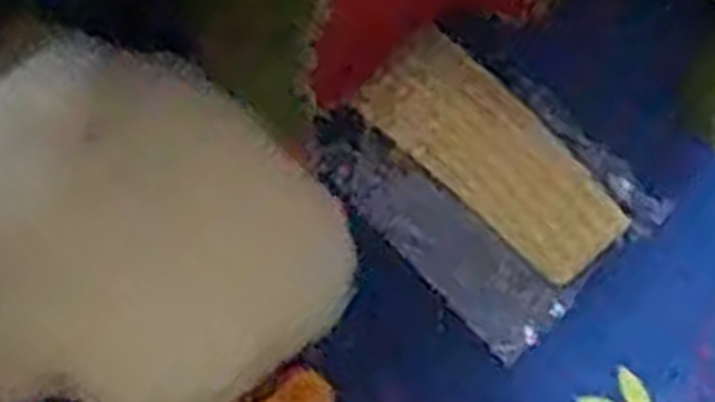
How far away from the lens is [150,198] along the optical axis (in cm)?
44.1

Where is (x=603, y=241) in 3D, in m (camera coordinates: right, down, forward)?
(0.100, 0.016, 0.499)

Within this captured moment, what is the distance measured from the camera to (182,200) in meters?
0.445

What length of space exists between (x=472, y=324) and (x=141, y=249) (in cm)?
13.8

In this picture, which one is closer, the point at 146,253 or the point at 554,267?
the point at 146,253

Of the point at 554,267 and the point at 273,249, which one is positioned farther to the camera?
the point at 554,267

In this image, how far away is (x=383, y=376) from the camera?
0.492 m

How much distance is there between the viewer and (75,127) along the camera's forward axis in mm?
432

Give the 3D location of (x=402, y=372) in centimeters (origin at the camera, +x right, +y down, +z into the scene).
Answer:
(1.8, 6.8, 49.2)

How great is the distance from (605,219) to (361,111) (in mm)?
108

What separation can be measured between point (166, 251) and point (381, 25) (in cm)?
12.5

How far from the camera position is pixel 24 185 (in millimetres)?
425

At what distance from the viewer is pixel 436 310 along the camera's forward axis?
49.6cm

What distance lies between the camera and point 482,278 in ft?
1.639

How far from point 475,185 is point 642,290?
0.079m

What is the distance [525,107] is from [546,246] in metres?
0.057

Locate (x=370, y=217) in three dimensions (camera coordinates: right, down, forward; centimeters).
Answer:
(0.5, 0.7, 49.8)

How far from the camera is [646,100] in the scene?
0.488 m

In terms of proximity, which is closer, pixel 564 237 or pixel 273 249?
pixel 273 249

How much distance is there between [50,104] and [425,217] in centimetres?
15.6

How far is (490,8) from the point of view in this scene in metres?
0.487
